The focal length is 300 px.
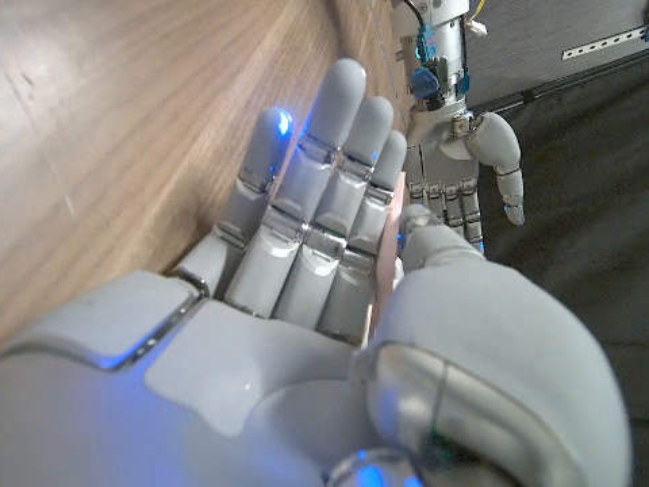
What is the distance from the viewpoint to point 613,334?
0.513 metres

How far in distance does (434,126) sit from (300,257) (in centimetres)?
31.9

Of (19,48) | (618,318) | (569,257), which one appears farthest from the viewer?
(569,257)

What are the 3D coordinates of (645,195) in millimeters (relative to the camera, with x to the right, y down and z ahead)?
(597, -82, 590)

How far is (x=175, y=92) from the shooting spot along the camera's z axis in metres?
0.112

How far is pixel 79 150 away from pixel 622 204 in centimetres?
82.0

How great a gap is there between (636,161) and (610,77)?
9.64 inches

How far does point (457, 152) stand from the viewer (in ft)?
1.210

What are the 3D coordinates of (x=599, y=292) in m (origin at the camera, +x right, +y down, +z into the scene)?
(0.484, 0.082, 0.549)

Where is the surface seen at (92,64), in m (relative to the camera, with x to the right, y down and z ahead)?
(-0.069, -0.049, 0.088)

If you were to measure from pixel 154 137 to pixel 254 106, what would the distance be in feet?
0.212

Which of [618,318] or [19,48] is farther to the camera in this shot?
[618,318]

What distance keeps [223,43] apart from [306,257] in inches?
4.06

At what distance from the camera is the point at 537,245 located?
2.083ft

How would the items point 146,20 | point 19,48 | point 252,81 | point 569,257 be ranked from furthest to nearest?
point 569,257 → point 252,81 → point 146,20 → point 19,48

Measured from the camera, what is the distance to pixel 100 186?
0.282 ft

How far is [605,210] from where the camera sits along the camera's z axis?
0.609 meters

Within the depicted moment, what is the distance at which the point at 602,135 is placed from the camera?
26.92 inches

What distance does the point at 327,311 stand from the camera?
0.352 ft

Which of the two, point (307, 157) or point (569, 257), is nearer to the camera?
point (307, 157)

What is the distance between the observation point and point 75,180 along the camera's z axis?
0.263ft

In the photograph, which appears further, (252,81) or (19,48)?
(252,81)

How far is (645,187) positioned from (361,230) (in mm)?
768
